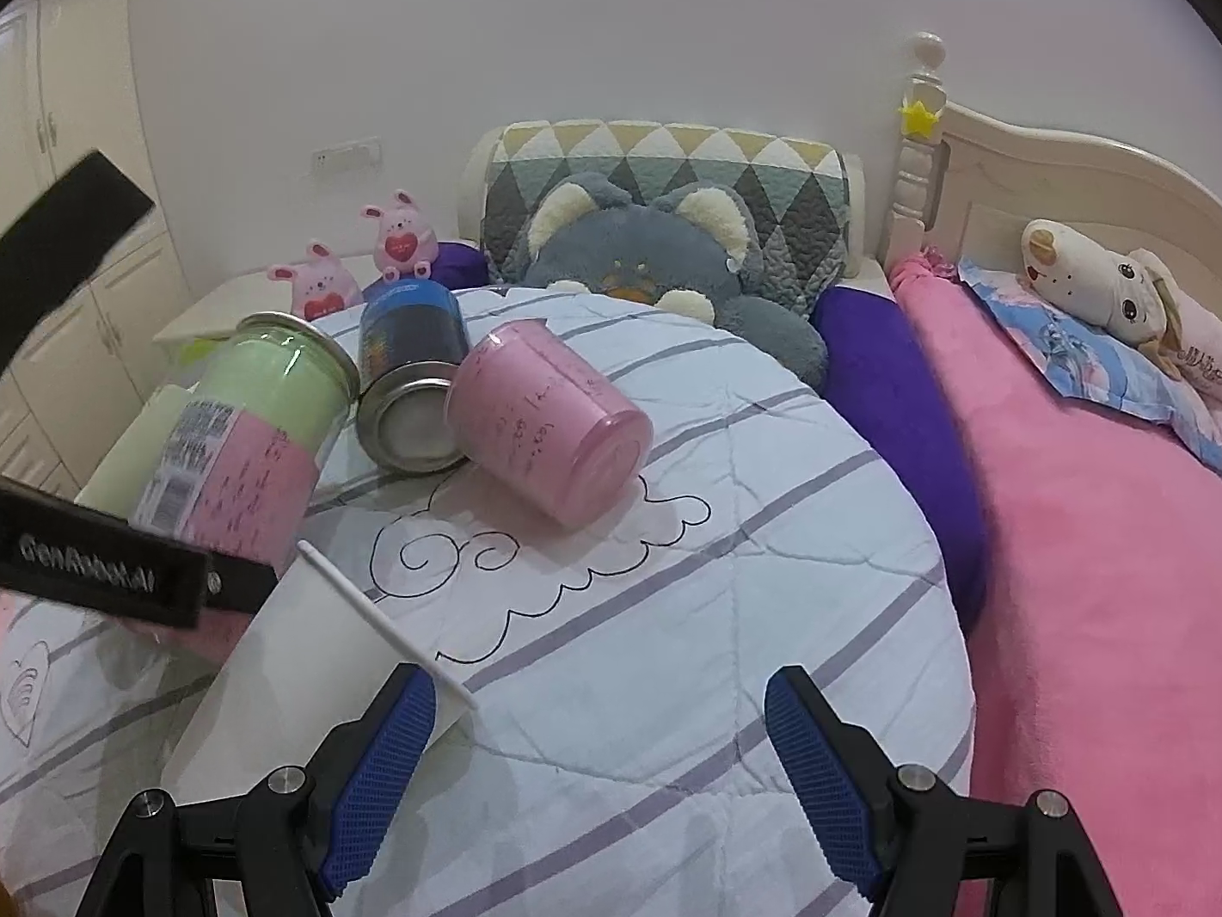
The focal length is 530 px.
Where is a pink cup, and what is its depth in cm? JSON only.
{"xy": [532, 414], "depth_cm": 18.9}
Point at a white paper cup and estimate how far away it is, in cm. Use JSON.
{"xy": [313, 659], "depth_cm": 11.4}
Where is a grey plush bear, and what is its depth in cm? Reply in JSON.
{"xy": [685, 255], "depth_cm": 70.6}
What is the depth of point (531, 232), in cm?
78.1
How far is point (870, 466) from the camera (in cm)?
24.0
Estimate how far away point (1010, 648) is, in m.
0.36
